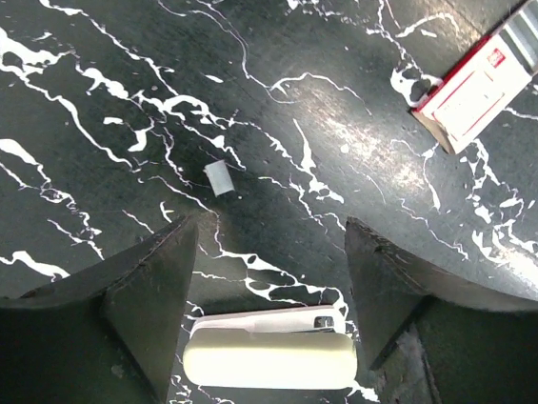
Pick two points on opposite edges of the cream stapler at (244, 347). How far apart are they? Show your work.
Real size ≈ 10.2 cm
Opposite edges: (185, 347), (355, 347)
Apparent size = 355 − 185 = 170 px
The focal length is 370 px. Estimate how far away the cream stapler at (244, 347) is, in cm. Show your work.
Distance from the camera = focal length × real size ÷ apparent size = 370 × 10.2 ÷ 170 = 22.2 cm
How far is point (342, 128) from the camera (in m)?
0.244
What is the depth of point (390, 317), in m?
0.093
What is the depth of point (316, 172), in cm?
24.7
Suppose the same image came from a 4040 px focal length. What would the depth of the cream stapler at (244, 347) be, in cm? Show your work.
Distance from the camera = focal length × real size ÷ apparent size = 4040 × 10.2 ÷ 170 = 242.4 cm
